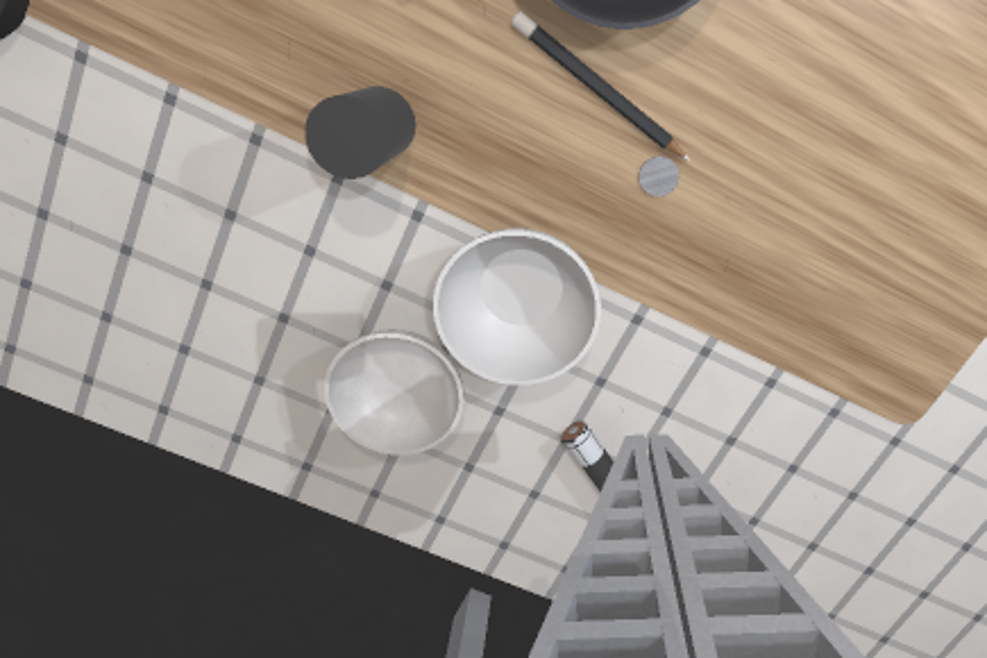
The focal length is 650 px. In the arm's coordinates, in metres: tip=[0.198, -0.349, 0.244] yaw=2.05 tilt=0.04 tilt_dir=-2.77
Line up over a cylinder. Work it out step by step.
Cylinder: pixel (359, 130)
Where the gripper would land: (594, 163)
Gap right in the image ≈ -0.123 m
Gap up in the image ≈ 0.035 m
Image right, in the arm's axes = (cos(yaw), sin(yaw)) = (cos(2.05), sin(2.05)) = (-0.461, 0.887)
Image up, in the arm's axes = (-sin(yaw), cos(yaw)) = (-0.887, -0.461)
Move = gap right × image right + gap up × image up = -0.123 × (-0.461, 0.887) + 0.035 × (-0.887, -0.461) = (0.026, -0.125) m
Target = tip + move = (0.198, -0.349) + (0.026, -0.125) = (0.224, -0.474) m
Length of the move = √(0.026² + (-0.125)²) = 0.128 m
Lined up before the move (within 0.02 m)? 0.128 ≥ 0.02, so no
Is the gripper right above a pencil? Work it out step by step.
Pencil: pixel (595, 82)
Where the gripper would land: (594, 163)
Gap right in the image ≈ 0.002 m
Gap up in the image ≈ 0.050 m
Image right, in the arm's axes = (cos(yaw), sin(yaw)) = (cos(2.05), sin(2.05)) = (-0.461, 0.887)
Image up, in the arm's axes = (-sin(yaw), cos(yaw)) = (-0.887, -0.461)
Move = gap right × image right + gap up × image up = 0.002 × (-0.461, 0.887) + 0.050 × (-0.887, -0.461) = (-0.045, -0.021) m
Target = tip + move = (0.198, -0.349) + (-0.045, -0.021) = (0.153, -0.370) m
Length of the move = √((-0.045)² + (-0.021)²) = 0.050 m
Lined up (within 0.02 m)? 0.050 ≥ 0.02, so no
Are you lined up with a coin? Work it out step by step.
Coin: pixel (659, 175)
Where the gripper would land: (594, 163)
Gap right in the image ≈ 0.040 m
Gap up in the image ≈ -0.010 m
Image right, in the arm's axes = (cos(yaw), sin(yaw)) = (cos(2.05), sin(2.05)) = (-0.461, 0.887)
Image up, in the arm's axes = (-sin(yaw), cos(yaw)) = (-0.887, -0.461)
Move = gap right × image right + gap up × image up = 0.040 × (-0.461, 0.887) + (-0.010) × (-0.887, -0.461) = (-0.010, 0.040) m
Target = tip + move = (0.198, -0.349) + (-0.010, 0.040) = (0.188, -0.309) m
Length of the move = √((-0.010)² + 0.040²) = 0.041 m
Lined up (within 0.02 m)? 0.041 ≥ 0.02, so no
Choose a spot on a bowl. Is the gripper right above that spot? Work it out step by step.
Bowl: pixel (516, 307)
Where the gripper would land: (594, 163)
Gap right in the image ≈ -0.056 m
Gap up in the image ≈ -0.094 m
Image right, in the arm's axes = (cos(yaw), sin(yaw)) = (cos(2.05), sin(2.05)) = (-0.461, 0.887)
Image up, in the arm's axes = (-sin(yaw), cos(yaw)) = (-0.887, -0.461)
Move = gap right × image right + gap up × image up = -0.056 × (-0.461, 0.887) + (-0.094) × (-0.887, -0.461) = (0.109, -0.006) m
Target = tip + move = (0.198, -0.349) + (0.109, -0.006) = (0.307, -0.355) m
Length of the move = √(0.109² + (-0.006)²) = 0.109 m
Lined up (within 0.02 m)? 0.109 ≥ 0.02, so no
